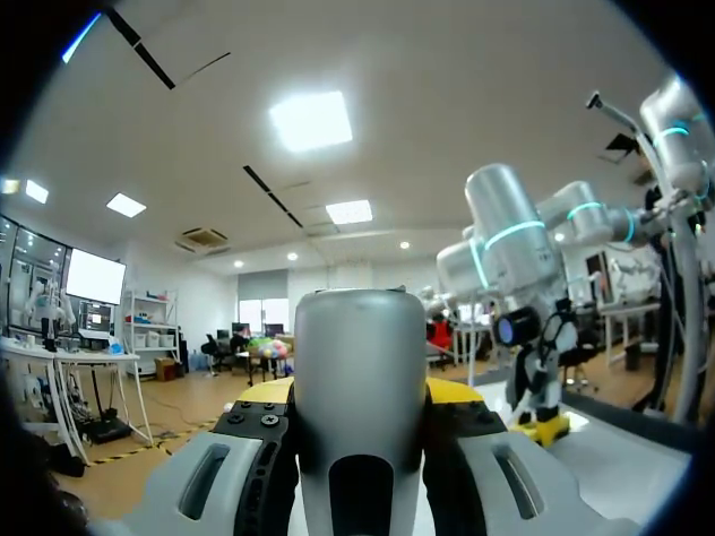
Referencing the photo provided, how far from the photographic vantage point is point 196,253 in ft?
14.237

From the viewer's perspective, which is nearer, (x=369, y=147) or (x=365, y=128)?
(x=365, y=128)

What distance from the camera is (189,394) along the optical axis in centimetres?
242.4

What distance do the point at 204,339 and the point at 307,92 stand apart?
16.814 feet

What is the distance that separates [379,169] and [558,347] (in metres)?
2.683

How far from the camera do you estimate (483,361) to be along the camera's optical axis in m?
3.836

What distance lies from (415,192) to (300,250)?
255.9cm

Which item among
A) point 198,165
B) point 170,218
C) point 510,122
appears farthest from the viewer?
point 170,218

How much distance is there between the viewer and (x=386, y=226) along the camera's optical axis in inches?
161.59

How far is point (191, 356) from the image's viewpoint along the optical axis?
12.932 ft

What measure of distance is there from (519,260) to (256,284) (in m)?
5.721

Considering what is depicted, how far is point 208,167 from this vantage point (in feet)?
6.877

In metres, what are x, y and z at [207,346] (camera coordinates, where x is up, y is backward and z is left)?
(-1.501, -3.850, 2.950)

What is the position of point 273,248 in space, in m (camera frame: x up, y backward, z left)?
(0.390, -4.433, 1.628)

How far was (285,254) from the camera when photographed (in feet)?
15.618

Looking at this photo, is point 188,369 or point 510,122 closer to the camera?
point 510,122

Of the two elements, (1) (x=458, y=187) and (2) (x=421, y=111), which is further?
(1) (x=458, y=187)

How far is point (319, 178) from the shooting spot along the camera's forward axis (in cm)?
265.6

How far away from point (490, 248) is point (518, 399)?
211 mm

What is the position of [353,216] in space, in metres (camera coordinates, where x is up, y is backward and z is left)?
(0.790, -3.625, 0.062)

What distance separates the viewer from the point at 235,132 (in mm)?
1746

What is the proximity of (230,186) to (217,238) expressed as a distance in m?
1.696

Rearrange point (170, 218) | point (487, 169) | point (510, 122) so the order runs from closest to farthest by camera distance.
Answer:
point (487, 169) < point (510, 122) < point (170, 218)
